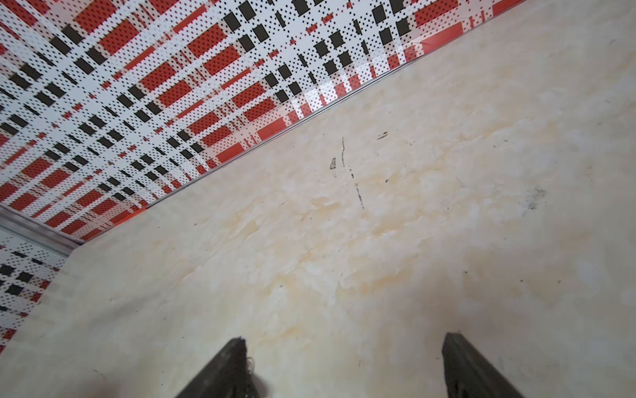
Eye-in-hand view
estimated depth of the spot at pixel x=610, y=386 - 120 millimeters
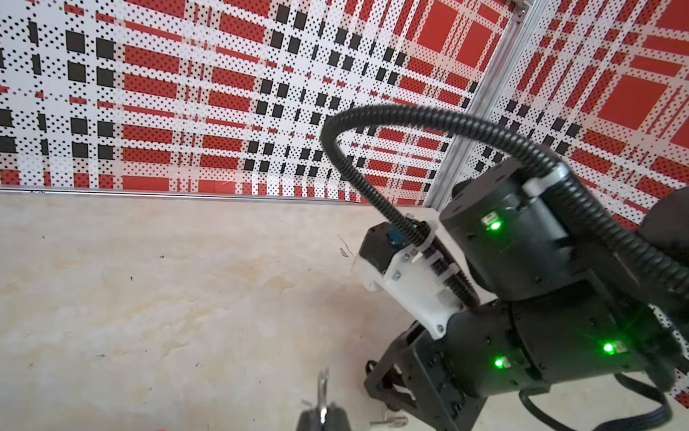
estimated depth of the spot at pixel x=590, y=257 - 176 millimeters
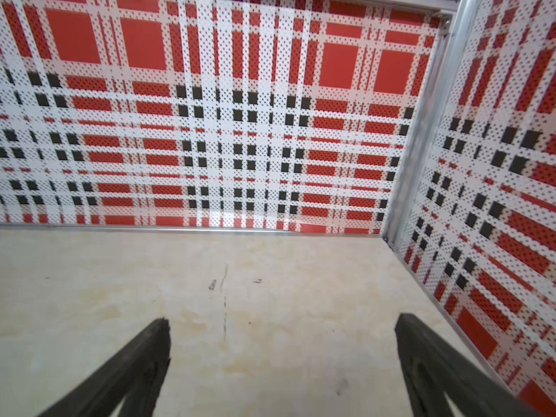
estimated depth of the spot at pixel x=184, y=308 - 356 millimeters
